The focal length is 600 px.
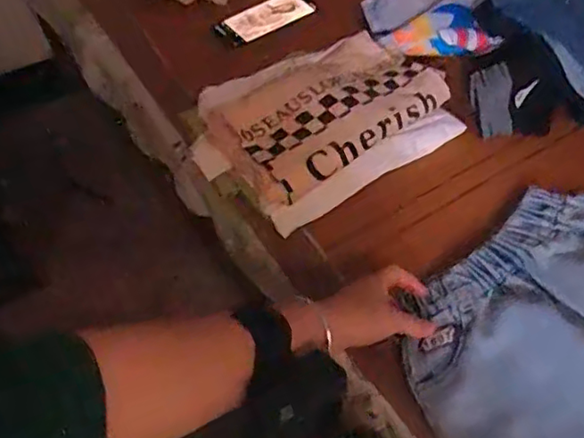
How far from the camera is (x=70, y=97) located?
101.4 cm

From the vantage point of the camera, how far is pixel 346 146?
0.709 meters

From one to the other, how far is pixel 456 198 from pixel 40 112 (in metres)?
0.678

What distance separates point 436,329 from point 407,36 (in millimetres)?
468

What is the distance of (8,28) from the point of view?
1.273 metres

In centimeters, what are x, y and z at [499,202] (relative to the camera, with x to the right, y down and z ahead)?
(25.8, -2.1, 72.6)

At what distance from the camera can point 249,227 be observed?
727 mm

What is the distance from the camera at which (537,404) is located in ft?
1.687

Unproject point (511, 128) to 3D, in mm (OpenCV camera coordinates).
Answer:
(285, -118, 762)

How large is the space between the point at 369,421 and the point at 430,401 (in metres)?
0.076

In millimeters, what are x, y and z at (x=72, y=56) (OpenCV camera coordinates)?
(-350, -260, 994)

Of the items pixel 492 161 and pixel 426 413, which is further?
pixel 492 161

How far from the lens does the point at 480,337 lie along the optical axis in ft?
1.831

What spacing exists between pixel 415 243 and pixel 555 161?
21.3cm

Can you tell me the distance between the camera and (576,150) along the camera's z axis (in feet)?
2.431

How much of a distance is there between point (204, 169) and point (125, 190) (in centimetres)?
28.1

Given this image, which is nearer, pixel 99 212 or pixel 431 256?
pixel 431 256

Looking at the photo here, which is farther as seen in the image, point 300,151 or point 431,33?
point 431,33

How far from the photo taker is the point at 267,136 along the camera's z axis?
0.727 m

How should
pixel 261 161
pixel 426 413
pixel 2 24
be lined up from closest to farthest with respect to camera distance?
pixel 426 413 → pixel 261 161 → pixel 2 24

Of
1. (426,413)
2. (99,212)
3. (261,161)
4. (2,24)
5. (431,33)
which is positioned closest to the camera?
(426,413)

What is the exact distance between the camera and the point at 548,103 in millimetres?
767

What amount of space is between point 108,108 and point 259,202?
0.415 m
